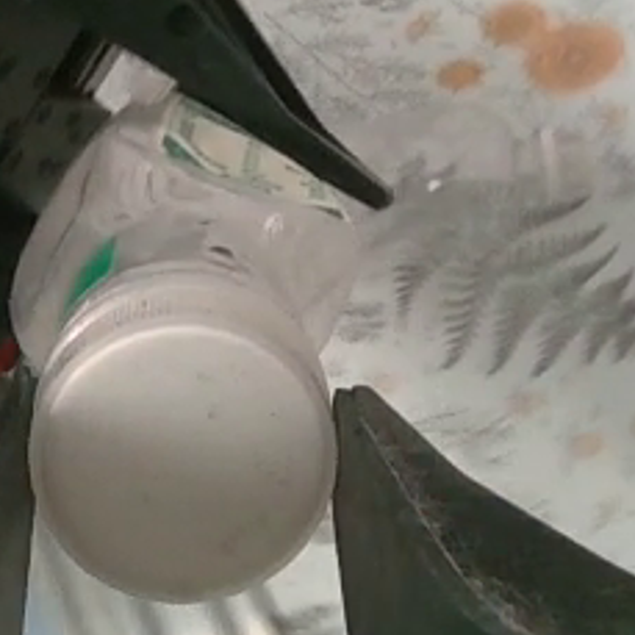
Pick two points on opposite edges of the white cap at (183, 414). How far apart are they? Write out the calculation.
Real size ≈ 4.4 cm
Endpoints: (183, 264), (183, 600)
Apparent size = 600 − 264 = 336 px
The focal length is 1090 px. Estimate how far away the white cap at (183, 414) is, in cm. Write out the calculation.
Distance from the camera = focal length × real size / apparent size = 1090 × 4.4 / 336 = 14.3 cm
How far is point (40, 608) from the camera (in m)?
0.489
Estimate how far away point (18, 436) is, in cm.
12.7
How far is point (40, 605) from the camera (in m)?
0.489
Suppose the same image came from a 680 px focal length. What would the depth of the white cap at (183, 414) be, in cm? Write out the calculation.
Distance from the camera = focal length × real size / apparent size = 680 × 4.4 / 336 = 8.9 cm
